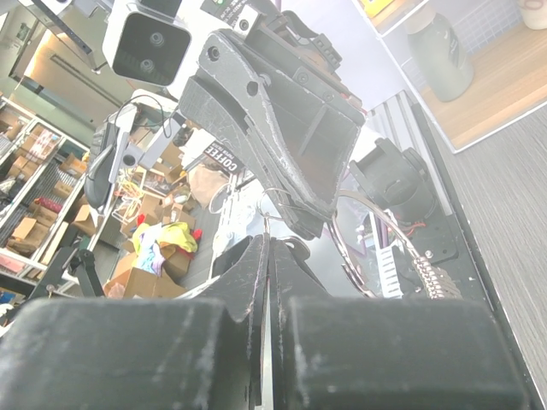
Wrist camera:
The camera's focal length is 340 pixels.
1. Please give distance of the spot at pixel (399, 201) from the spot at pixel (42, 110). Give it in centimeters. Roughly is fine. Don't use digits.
Four hundred seventy-eight centimetres
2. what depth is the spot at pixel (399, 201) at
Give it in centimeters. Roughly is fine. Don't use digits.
Forty-five centimetres
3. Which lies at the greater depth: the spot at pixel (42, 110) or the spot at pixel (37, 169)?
The spot at pixel (42, 110)
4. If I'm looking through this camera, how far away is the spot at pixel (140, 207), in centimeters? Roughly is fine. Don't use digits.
Three hundred twenty-one centimetres
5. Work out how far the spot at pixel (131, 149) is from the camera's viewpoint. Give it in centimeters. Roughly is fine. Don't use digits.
Sixty-seven centimetres
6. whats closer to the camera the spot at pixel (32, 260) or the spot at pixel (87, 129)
The spot at pixel (32, 260)
